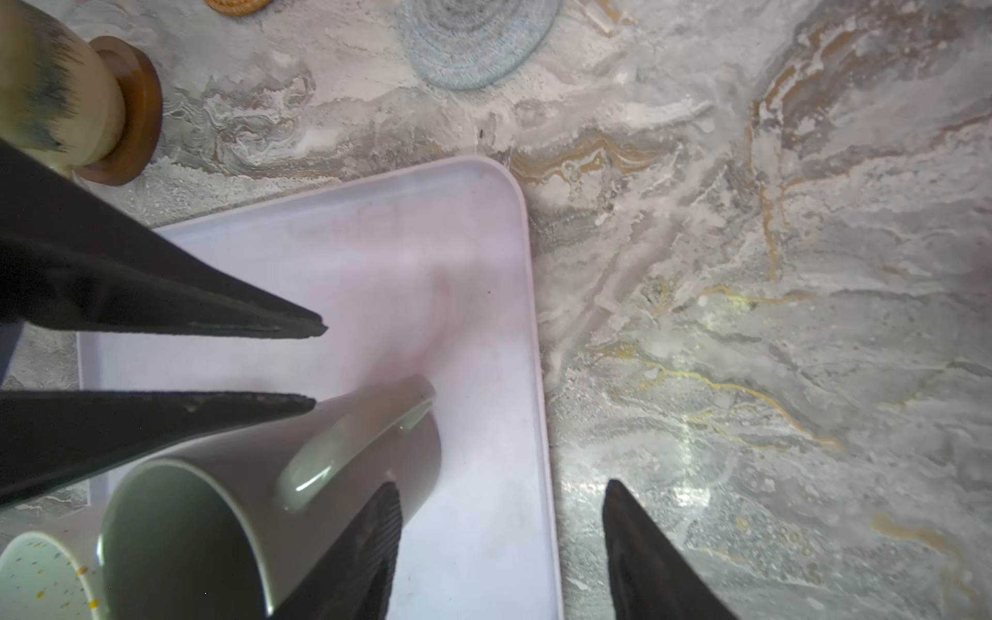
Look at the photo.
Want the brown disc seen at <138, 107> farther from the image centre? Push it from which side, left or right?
right
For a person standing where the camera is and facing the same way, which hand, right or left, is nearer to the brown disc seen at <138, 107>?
left
